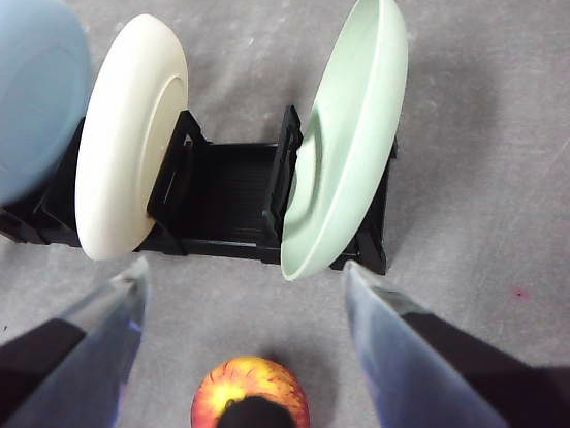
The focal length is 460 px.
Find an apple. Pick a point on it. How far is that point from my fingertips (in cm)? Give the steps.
Where the fingertips would meet: pixel (247, 275), depth ≈ 13.4 cm
Apple: pixel (247, 377), depth ≈ 28.9 cm
Forward = object depth - fingertip depth = 28.9 - 13.4 = 15.5 cm
Right of the fingertips ≈ 0.0 cm
Down from the fingertips ≈ 9.3 cm
Straight-line distance = √(forward² + right² + down²) = √(15.5² + 0.0² + 9.3²) = 18.1 cm
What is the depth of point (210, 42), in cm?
58.0
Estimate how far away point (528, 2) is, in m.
0.432
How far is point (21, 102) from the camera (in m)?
0.369
